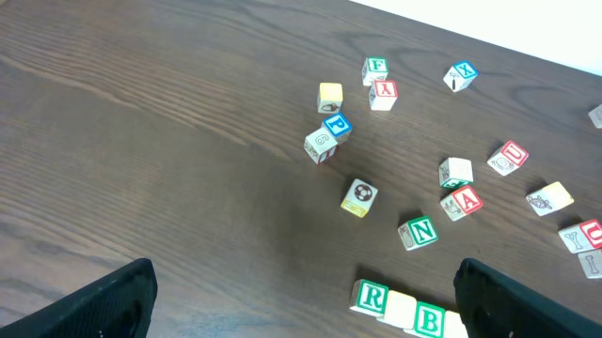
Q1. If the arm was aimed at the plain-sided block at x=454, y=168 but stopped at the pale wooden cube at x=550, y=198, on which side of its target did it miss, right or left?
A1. right

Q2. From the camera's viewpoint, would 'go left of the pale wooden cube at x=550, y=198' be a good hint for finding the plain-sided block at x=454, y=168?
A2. yes

